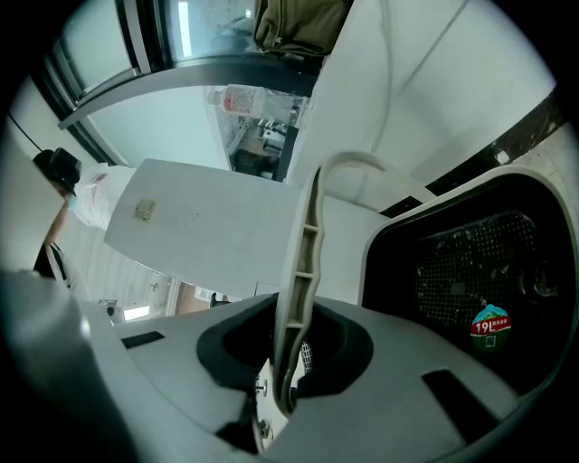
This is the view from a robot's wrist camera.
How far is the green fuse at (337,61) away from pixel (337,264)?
I don't see a green fuse.
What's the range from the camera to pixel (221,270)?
It's roughly 9.4in from the lens.
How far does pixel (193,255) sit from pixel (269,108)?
Close to 12.4in.
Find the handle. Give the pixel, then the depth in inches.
(305,263), 3.4in
